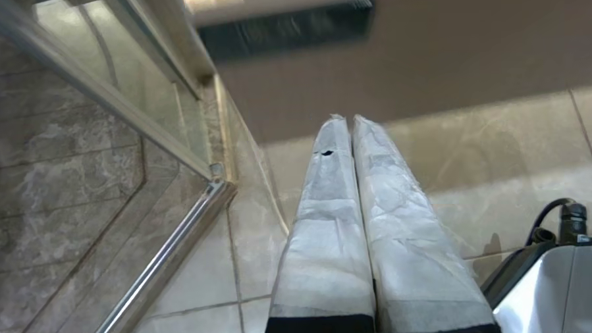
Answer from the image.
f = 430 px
* **estimated depth of the surface at (213, 118):** 581 mm.
* **the surface at (152, 19) observed depth:** 430 mm.
* **line length the surface at (68, 322) to the surface at (13, 197):** 179 mm.
* **the surface at (192, 57) depth estimate:** 539 mm.
* **the surface at (132, 210) depth value:** 553 mm.
* **distance from camera to the surface at (13, 197):** 563 mm.
* **distance the surface at (152, 19) to the surface at (132, 210):** 247 mm.
* **the surface at (68, 322) range from camera:** 522 mm.
